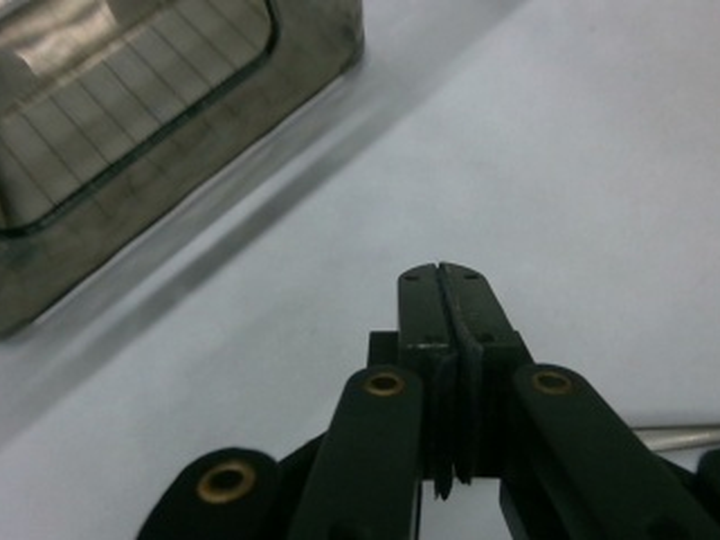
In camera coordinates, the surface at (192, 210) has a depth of 0.155 meters.
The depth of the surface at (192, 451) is 0.135 meters.
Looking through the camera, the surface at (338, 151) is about 0.158 meters away.
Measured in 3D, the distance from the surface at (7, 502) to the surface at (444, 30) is 0.192 meters.
